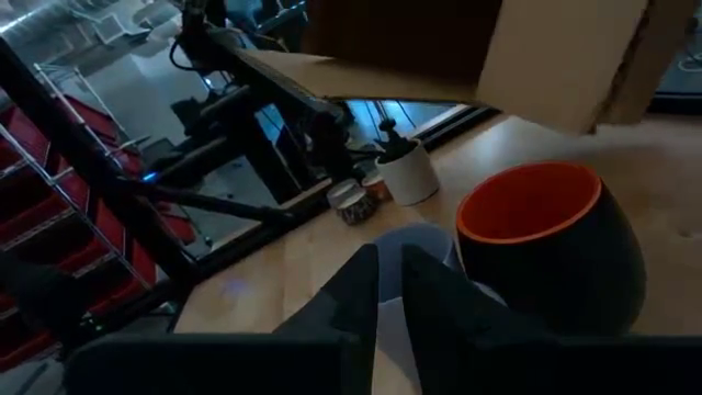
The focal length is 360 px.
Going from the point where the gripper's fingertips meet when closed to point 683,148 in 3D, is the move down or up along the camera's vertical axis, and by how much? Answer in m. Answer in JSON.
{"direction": "up", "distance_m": 0.071}

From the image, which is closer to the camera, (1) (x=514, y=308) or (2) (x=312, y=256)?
(1) (x=514, y=308)

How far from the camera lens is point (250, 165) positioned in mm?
988

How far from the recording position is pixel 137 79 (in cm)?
377.6

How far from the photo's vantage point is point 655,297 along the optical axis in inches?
9.88

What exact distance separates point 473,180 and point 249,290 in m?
0.382

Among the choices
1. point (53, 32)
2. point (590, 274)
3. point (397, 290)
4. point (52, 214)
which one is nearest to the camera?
point (590, 274)

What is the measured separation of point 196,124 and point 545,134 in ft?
2.767

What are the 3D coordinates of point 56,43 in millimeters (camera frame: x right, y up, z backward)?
(-3344, 1742, -3952)

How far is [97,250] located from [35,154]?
71.7cm

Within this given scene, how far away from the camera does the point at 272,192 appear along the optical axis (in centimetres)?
102.6

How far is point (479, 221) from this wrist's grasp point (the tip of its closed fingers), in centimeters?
16.7

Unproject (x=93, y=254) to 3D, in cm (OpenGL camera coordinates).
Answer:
(-178.1, -37.5, -240.7)

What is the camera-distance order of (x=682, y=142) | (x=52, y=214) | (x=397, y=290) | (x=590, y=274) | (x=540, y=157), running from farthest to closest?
1. (x=52, y=214)
2. (x=540, y=157)
3. (x=682, y=142)
4. (x=397, y=290)
5. (x=590, y=274)

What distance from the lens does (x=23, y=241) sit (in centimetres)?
240.1

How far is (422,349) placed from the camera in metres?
0.084

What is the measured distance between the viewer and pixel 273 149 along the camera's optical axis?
39.04 inches

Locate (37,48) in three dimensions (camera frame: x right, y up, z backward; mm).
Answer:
(-3526, 1668, -3926)

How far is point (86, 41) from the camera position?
156.85 inches

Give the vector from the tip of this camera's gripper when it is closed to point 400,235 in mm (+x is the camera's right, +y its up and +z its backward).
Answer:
(24, -9, -160)

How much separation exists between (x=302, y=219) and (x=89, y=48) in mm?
4742

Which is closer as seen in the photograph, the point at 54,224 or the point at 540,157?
the point at 540,157

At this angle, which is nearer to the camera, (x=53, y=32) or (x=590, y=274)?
(x=590, y=274)

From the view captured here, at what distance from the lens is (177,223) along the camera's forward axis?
3.125 meters

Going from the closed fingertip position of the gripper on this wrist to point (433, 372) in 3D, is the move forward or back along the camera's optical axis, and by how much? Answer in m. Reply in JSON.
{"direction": "back", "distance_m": 0.032}

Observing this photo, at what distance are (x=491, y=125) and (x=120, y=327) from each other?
82.4cm

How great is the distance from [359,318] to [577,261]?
16.5cm
